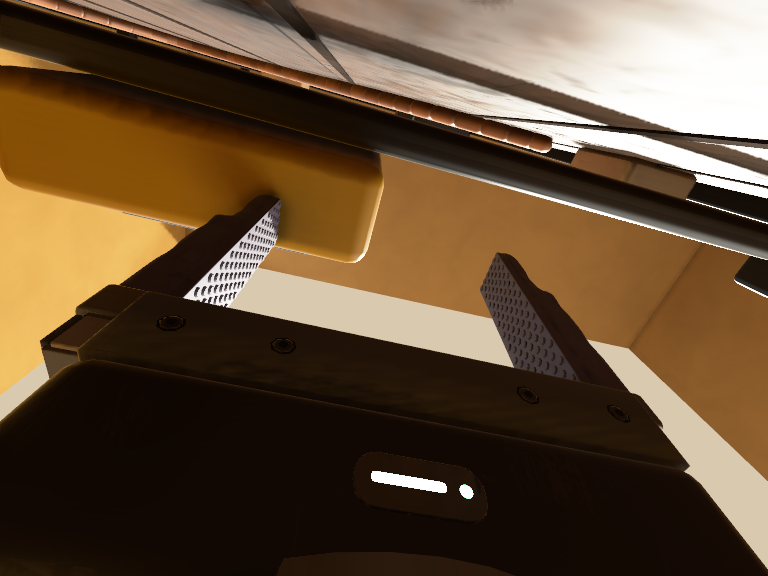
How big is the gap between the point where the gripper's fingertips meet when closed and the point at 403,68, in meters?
0.129

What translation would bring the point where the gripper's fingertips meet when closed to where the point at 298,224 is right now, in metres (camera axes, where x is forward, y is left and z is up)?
(-0.004, 0.044, 0.011)

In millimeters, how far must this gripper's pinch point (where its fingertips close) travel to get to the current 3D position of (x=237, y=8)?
146

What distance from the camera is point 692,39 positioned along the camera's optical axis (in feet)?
0.216

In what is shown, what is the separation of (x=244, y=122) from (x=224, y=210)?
0.050m

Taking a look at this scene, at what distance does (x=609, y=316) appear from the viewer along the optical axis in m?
3.721

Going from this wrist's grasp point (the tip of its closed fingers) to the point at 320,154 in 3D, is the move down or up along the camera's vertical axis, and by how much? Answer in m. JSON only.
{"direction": "up", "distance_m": 0.043}

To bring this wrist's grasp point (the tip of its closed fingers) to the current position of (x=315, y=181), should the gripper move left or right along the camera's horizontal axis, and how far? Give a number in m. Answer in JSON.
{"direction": "left", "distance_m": 0.034}

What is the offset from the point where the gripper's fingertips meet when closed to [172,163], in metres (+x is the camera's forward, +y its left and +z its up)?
(-0.019, 0.099, 0.037)

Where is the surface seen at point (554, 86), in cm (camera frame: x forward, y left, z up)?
(14.6, -7.0, 8.2)

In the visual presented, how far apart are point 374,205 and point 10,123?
0.163 metres

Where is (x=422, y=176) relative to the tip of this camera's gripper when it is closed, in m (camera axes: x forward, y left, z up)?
(2.839, -0.325, 0.923)

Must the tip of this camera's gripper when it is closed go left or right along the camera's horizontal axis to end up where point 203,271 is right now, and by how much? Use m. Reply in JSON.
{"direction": "left", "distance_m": 0.053}

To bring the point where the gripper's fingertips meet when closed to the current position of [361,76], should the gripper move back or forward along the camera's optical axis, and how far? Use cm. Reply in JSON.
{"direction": "forward", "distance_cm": 22.9}

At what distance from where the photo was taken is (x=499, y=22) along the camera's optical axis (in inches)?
3.46

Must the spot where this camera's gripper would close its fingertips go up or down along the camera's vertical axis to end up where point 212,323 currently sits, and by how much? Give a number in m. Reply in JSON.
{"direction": "down", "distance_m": 0.028}

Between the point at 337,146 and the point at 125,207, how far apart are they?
111 mm

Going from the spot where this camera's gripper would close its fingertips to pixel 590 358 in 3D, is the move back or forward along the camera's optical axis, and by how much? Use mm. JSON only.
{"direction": "back", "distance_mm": 71}

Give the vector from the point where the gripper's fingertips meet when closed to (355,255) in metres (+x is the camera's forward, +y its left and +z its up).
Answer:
(0.006, 0.016, -0.004)

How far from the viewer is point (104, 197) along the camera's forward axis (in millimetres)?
172
